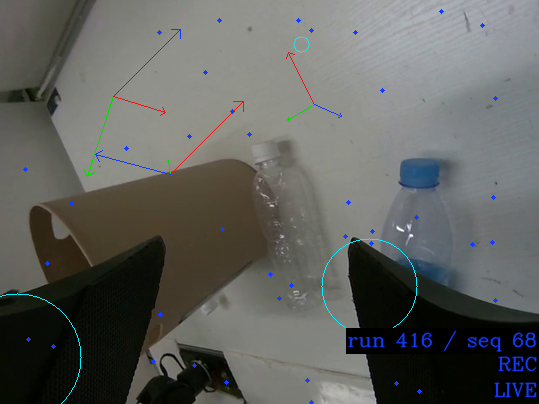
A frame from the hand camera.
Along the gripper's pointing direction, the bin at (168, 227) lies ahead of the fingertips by 11cm.
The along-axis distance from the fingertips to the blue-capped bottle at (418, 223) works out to 12cm.
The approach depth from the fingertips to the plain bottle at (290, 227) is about 18cm.
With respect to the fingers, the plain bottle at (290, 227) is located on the right.
